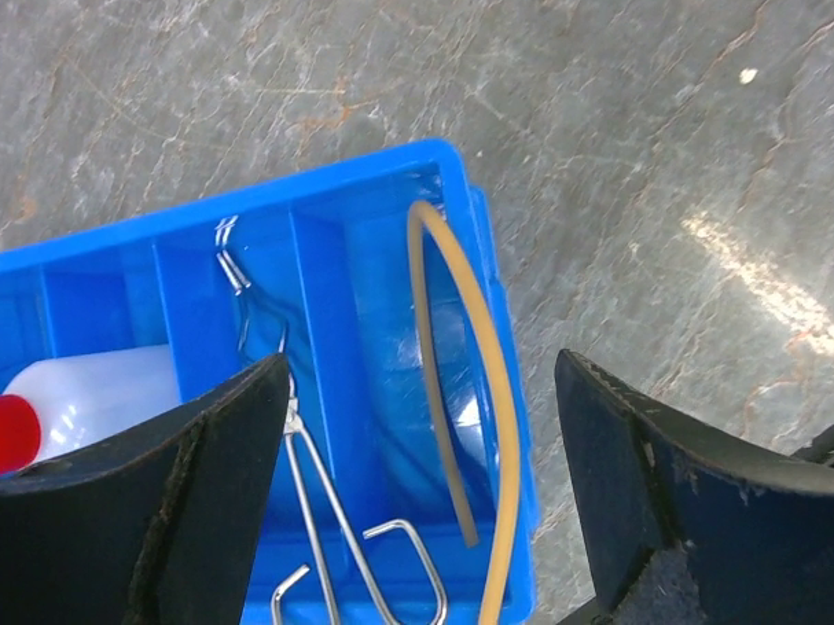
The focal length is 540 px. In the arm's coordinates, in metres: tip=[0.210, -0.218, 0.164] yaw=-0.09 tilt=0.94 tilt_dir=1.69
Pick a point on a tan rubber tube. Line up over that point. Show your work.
Tan rubber tube: at (422, 213)
Going straight down, the gripper lands at: (468, 350)
Gap right in the picture: about -0.022 m
Gap up in the picture: about 0.056 m
Picture right, in the arm's axes = (cos(yaw), sin(yaw)) = (cos(-0.09), sin(-0.09)) = (0.996, -0.090)
Picture up, in the arm's axes = (-sin(yaw), cos(yaw)) = (0.090, 0.996)
Move = gap right * picture right + gap up * picture up = -0.022 * (0.996, -0.090) + 0.056 * (0.090, 0.996) = (-0.017, 0.058) m
Goal = tip + move = (0.210, -0.218) + (-0.017, 0.058) = (0.193, -0.160) m
Length of the move = sqrt((-0.017)^2 + 0.058^2) = 0.060 m
Lined up before the move (within 0.02 m)? 0.060 >= 0.02, so no
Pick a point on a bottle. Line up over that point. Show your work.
Bottle: at (65, 404)
Going straight down, the gripper lands at: (468, 350)
Gap right in the picture: about -0.184 m
Gap up in the picture: about -0.026 m
Picture right, in the arm's axes = (cos(yaw), sin(yaw)) = (cos(-0.09), sin(-0.09)) = (0.996, -0.090)
Picture up, in the arm's axes = (-sin(yaw), cos(yaw)) = (0.090, 0.996)
Move = gap right * picture right + gap up * picture up = -0.184 * (0.996, -0.090) + (-0.026) * (0.090, 0.996) = (-0.186, -0.009) m
Goal = tip + move = (0.210, -0.218) + (-0.186, -0.009) = (0.024, -0.227) m
Length of the move = sqrt((-0.186)^2 + (-0.009)^2) = 0.186 m
Lined up before the move (within 0.02 m)? 0.186 >= 0.02, so no
